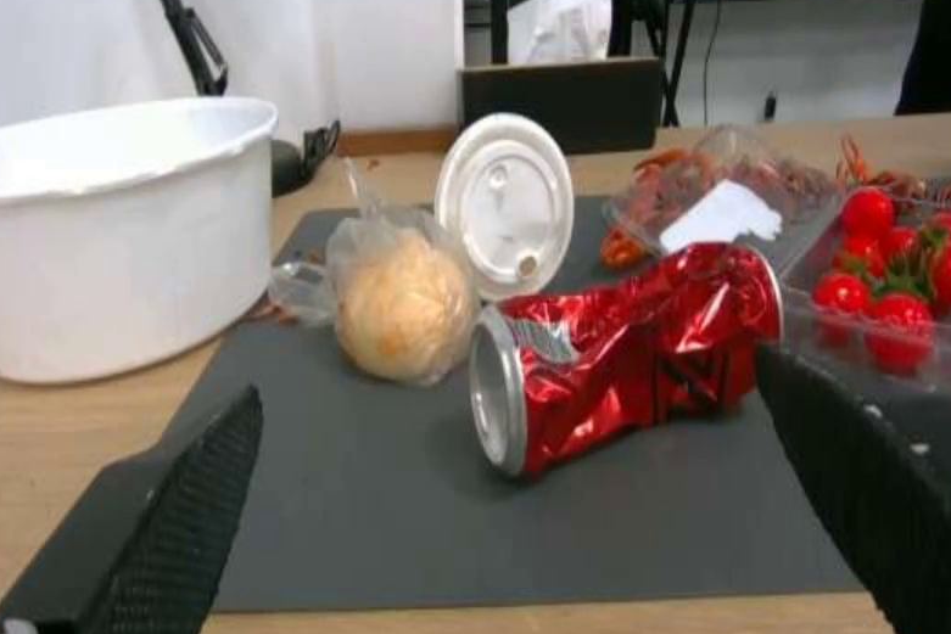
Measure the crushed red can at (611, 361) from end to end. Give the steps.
Physical span: about 13.9 cm
Edge pixels: (472, 403), (780, 311)
Apparent span = sqrt((780 - 472)^2 + (403 - 311)^2) = 321 px
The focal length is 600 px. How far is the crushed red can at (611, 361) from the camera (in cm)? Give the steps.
Distance = focal length * physical span / apparent span = 600 * 13.9 / 321 = 26.0 cm
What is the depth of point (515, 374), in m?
0.231
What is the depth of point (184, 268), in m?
0.342
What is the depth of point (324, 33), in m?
0.731
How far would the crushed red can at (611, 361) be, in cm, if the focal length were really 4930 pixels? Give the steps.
Distance = focal length * physical span / apparent span = 4930 * 13.9 / 321 = 213.5 cm
